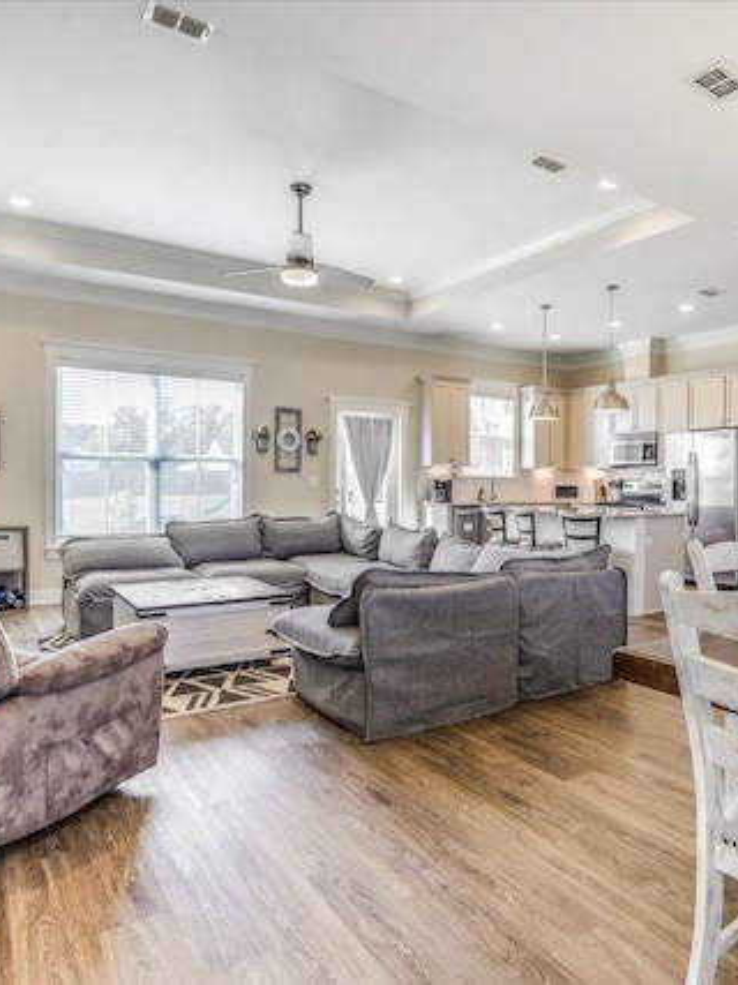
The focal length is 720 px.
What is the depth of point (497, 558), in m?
4.113
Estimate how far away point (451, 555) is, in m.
4.664
